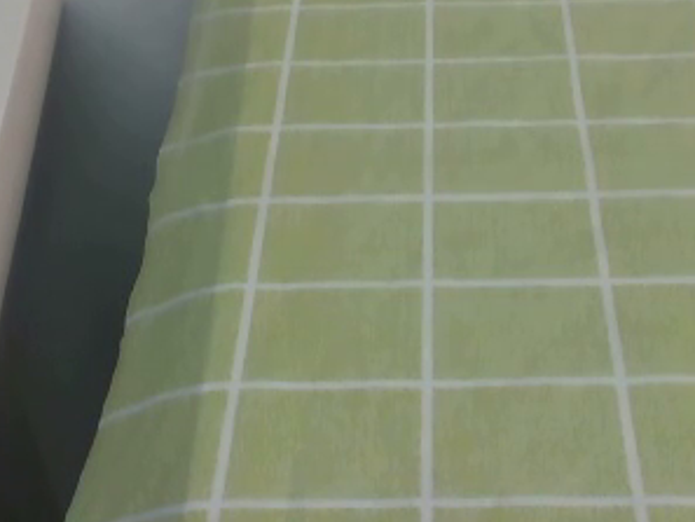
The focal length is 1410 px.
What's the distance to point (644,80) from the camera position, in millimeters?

474 mm

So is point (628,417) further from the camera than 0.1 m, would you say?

yes

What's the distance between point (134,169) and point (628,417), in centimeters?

36 cm

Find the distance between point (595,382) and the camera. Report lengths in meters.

0.36 m

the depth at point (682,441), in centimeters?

35 cm

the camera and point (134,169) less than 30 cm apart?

no

